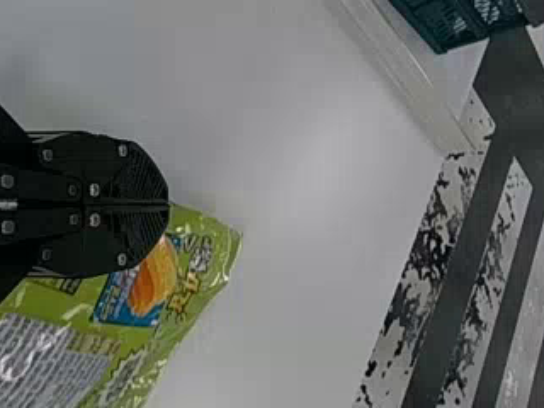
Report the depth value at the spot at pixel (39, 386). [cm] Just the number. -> 22.5
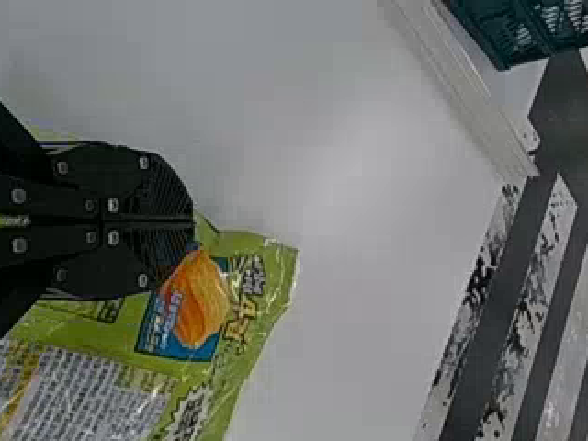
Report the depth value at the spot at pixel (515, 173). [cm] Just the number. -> 53.1
